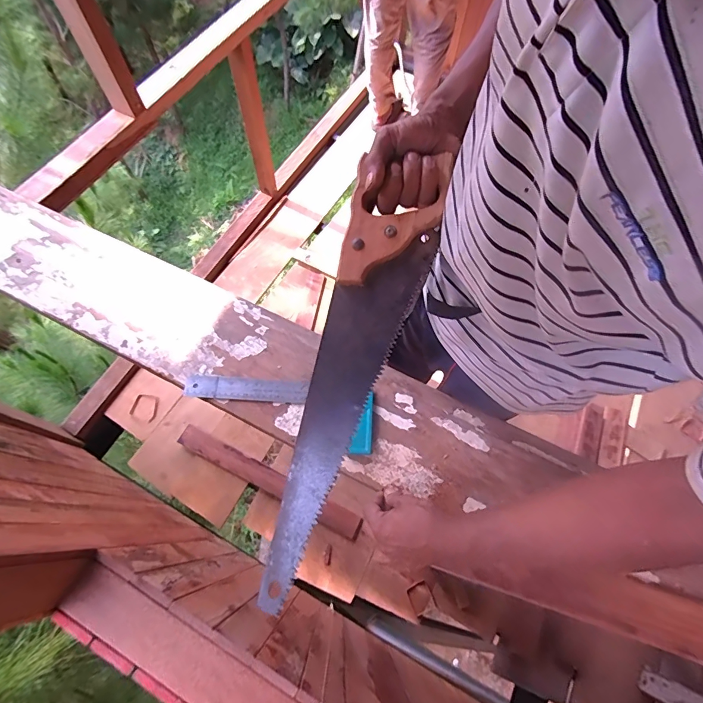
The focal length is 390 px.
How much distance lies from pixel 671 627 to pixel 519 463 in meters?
0.264

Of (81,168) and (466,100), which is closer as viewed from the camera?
(466,100)

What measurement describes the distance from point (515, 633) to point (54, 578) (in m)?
1.081

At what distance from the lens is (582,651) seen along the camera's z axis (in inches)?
41.60

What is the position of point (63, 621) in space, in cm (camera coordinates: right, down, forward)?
(-38.6, 36.2, 52.6)

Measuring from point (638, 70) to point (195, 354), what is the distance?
0.637 meters

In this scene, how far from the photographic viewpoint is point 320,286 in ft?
4.799

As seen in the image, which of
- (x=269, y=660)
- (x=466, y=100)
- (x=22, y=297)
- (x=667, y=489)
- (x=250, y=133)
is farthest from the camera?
(x=250, y=133)

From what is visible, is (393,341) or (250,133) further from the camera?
(250,133)

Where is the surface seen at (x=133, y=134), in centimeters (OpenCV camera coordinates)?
(-52.4, -52.1, 94.2)

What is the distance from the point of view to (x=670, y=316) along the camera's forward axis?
0.693 feet

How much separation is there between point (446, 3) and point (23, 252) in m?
1.564

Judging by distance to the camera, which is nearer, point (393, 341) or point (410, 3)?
point (393, 341)

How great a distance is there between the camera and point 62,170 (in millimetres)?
862

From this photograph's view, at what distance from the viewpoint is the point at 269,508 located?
1178 millimetres

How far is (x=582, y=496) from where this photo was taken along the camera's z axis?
1.171 ft

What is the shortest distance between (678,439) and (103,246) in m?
1.677

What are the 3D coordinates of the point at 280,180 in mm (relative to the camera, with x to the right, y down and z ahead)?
(-303, -729, 1671)

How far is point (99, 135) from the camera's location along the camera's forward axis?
901 mm

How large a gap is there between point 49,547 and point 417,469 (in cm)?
48.3

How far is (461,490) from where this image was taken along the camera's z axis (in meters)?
0.580

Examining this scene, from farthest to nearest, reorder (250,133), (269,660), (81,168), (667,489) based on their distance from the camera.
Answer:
(250,133) → (81,168) → (269,660) → (667,489)

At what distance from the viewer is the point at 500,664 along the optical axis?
1011mm
